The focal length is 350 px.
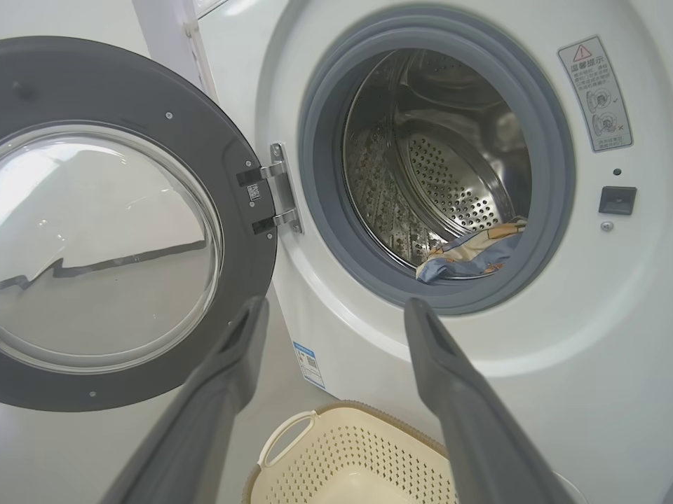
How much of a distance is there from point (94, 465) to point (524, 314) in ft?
2.701

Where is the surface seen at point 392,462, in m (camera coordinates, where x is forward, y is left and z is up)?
(0.519, -0.087, -0.333)

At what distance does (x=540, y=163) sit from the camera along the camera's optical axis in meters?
0.298

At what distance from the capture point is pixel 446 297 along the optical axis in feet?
1.383

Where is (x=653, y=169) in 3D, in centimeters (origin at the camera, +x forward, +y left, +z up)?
(24.9, -22.5, 5.9)

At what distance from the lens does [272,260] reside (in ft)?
1.771

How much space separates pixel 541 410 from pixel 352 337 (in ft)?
0.907

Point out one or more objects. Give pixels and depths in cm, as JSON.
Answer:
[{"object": "door", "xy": [88, 83], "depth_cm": 37.3}, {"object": "basket", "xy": [355, 461], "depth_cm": 56.5}]

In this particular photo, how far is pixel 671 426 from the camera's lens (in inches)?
11.38

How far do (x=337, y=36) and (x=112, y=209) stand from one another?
1.039 feet

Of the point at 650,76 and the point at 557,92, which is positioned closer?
the point at 650,76

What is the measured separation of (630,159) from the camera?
0.258 m

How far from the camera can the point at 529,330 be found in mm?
365

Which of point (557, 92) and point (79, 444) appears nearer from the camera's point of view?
point (557, 92)

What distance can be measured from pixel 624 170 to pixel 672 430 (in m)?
0.237

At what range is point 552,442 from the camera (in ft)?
1.246

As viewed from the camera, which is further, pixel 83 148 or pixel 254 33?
pixel 254 33

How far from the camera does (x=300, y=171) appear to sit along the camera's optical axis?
1.646 ft
